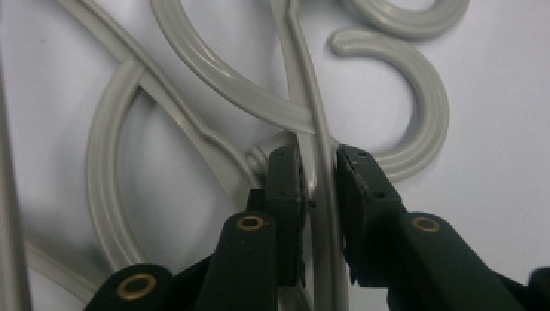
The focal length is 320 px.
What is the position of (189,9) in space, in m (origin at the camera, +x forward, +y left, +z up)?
(0.142, 0.037, 0.064)

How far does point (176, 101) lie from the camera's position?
0.120 metres

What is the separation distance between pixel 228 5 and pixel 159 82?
1.89 inches

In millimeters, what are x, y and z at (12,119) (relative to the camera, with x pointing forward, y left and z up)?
(133, 105, 14)

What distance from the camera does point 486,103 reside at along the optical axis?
0.129m

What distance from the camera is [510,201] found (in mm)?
120

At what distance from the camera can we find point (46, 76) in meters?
0.136

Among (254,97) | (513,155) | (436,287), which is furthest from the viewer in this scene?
(513,155)

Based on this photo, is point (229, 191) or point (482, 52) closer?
point (229, 191)

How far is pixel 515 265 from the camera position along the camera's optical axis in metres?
0.115

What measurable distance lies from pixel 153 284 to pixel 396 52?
0.121 meters

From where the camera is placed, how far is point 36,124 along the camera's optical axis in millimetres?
132

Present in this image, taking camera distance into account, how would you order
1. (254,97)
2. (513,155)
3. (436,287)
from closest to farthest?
(436,287) → (254,97) → (513,155)

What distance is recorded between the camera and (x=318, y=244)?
89 millimetres

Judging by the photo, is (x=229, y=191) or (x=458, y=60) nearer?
(x=229, y=191)

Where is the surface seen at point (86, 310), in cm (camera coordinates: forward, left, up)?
(5.3, 3.0, -2.5)

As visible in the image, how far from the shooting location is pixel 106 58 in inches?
5.41

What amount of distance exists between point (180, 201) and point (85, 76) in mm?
67

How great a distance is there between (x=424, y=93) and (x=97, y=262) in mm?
137

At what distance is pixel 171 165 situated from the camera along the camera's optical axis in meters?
0.127

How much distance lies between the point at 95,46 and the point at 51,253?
0.280ft
